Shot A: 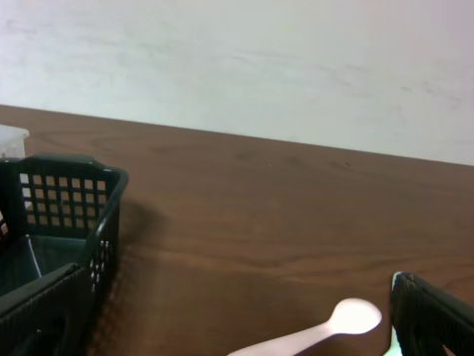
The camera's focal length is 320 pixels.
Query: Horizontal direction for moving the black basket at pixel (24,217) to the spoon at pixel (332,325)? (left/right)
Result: Right.
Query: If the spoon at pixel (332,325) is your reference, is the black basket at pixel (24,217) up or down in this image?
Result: Up.
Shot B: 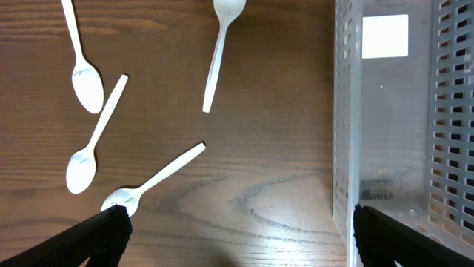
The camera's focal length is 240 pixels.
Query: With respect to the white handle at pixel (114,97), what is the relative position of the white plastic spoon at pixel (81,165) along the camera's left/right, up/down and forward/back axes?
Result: 1.8 inches left, 3.4 inches down, 0.3 inches forward.
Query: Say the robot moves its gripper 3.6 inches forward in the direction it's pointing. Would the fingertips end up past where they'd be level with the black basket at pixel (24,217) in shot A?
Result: No.
